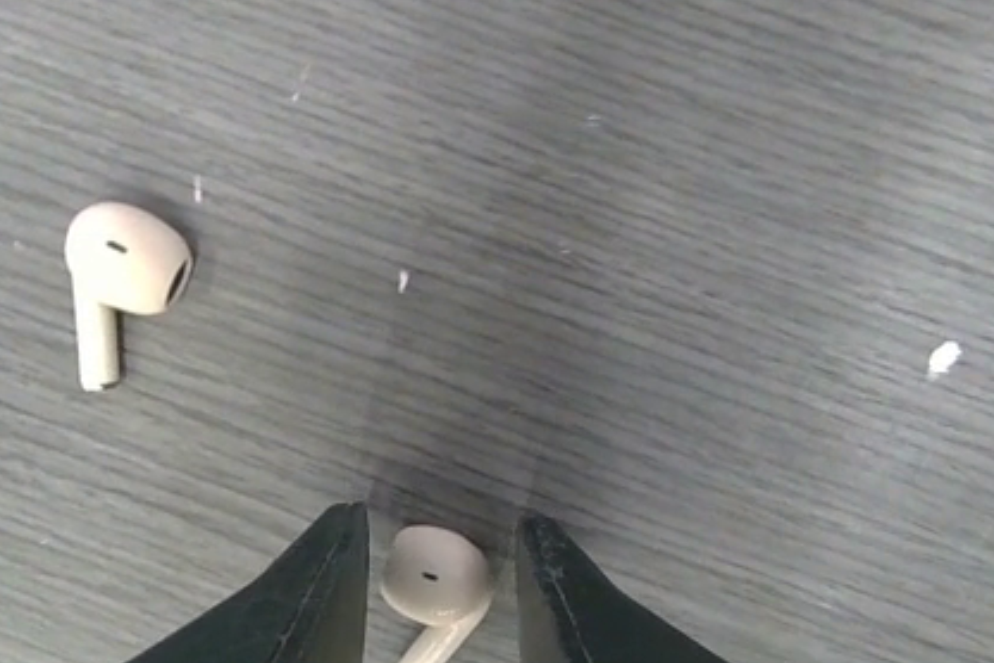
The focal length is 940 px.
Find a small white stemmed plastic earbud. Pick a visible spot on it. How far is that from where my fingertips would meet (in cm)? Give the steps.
Where the fingertips would meet: at (436, 543), depth ≈ 14.9 cm
Small white stemmed plastic earbud: at (437, 585), depth ≈ 14.9 cm
Forward = object depth - fingertip depth = 14.9 - 14.9 = 0.0 cm
Right of the fingertips ≈ 0.0 cm
Down from the fingertips ≈ 0.7 cm
Straight-line distance = √(forward² + right² + down²) = √(0.0² + 0.0² + 0.7²) = 0.7 cm
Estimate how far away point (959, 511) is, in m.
0.14
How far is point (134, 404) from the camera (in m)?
0.15
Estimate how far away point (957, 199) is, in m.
0.13
